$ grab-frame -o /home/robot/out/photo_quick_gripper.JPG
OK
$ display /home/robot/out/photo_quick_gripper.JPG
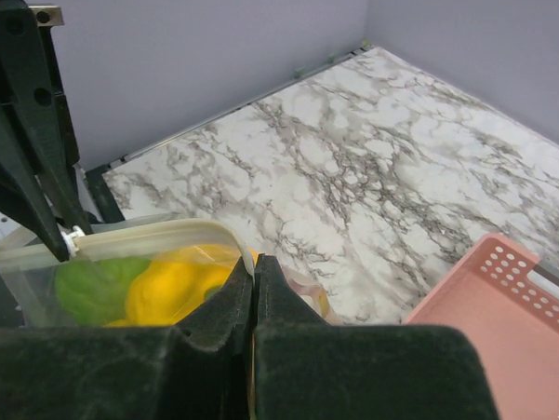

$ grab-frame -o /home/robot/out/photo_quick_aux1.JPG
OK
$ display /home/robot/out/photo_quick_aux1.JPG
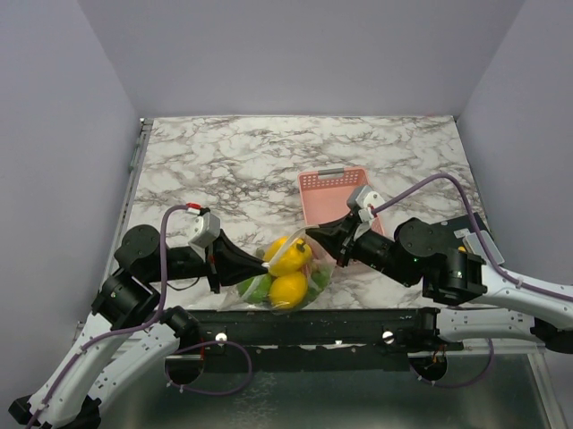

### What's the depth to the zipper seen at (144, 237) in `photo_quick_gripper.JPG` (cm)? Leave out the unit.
16

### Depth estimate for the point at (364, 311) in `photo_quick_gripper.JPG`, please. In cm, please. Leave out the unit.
49

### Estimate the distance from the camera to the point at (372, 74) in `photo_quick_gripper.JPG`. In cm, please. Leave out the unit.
83

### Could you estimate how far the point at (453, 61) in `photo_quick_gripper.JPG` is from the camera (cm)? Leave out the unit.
77

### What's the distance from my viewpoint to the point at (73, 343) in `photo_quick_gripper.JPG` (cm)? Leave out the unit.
3

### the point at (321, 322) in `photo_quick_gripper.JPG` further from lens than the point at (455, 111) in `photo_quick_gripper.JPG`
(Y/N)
N

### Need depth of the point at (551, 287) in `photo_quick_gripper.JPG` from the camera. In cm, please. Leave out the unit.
43

